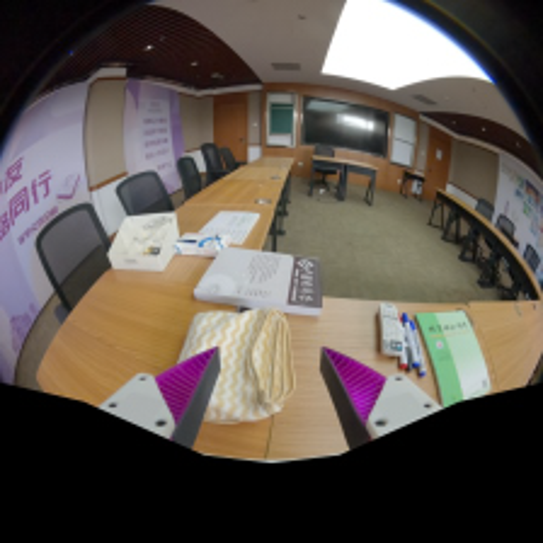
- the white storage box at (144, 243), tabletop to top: 0.103 metres
